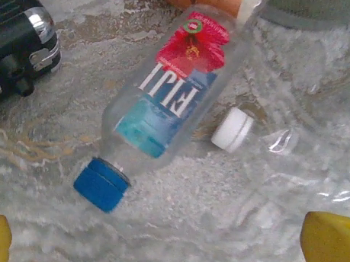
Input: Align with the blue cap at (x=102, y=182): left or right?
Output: left
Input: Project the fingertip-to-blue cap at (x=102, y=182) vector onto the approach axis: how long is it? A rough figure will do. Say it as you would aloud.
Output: seventy-four millimetres
